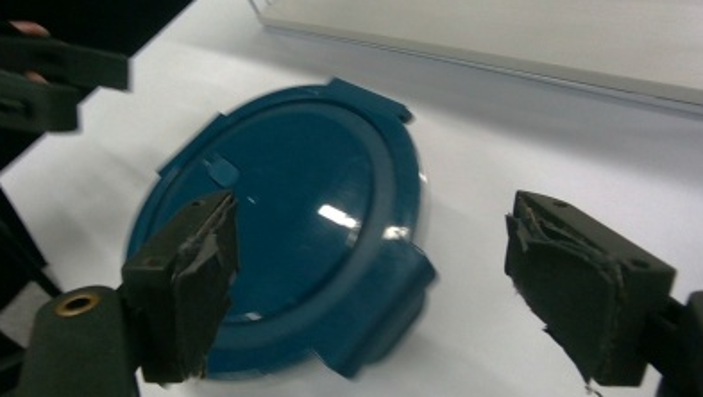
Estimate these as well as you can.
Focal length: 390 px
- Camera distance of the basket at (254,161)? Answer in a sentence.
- I don't see any basket in this image.
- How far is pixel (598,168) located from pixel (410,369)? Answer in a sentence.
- The real-world distance between pixel (598,168) and pixel (410,369) is approximately 140 mm.
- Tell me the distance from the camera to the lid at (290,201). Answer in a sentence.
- The range from the camera to the lid at (290,201) is 168 mm.
